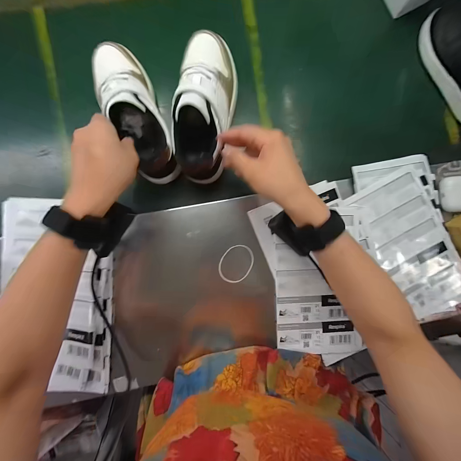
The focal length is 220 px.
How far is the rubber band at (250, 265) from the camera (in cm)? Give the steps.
Edges: (236, 244), (236, 283)
True span ≈ 6.3 cm
Apparent span = 283 - 244 = 39 px
Depth = focal length * true span / apparent span = 220 * 6.3 / 39 = 35.5 cm
